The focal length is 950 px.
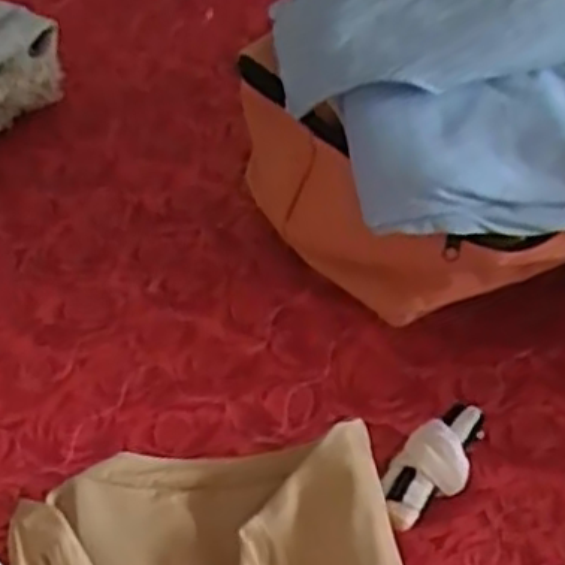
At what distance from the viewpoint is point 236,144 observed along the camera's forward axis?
0.854m

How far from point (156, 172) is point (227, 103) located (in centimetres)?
10.0

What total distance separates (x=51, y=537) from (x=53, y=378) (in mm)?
161

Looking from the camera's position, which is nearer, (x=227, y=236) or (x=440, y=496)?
(x=440, y=496)

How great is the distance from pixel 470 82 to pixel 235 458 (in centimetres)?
28.2

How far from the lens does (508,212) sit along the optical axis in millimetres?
607

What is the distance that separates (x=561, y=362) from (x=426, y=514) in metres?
0.155

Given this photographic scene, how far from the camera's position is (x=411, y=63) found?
2.017 feet

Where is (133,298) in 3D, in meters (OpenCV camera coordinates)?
(-0.116, 0.012, 0.732)

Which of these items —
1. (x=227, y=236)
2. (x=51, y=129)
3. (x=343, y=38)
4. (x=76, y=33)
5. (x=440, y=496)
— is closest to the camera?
(x=440, y=496)

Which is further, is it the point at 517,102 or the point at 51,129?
the point at 51,129

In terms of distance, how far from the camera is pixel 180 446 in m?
0.630

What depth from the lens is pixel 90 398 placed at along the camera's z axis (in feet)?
2.134

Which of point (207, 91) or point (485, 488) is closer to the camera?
point (485, 488)

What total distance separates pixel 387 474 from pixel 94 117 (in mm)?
479

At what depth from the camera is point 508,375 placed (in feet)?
2.124

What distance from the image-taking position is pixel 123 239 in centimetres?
76.1

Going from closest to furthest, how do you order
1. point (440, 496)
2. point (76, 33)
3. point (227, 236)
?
point (440, 496)
point (227, 236)
point (76, 33)

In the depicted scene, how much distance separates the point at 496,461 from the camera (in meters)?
0.600

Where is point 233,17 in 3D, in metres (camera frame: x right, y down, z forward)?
(-0.055, -0.294, 1.069)

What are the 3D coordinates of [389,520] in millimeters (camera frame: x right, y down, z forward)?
(63, 140, 555)

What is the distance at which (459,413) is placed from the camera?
0.584 m

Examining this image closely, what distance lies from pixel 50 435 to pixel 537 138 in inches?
14.59
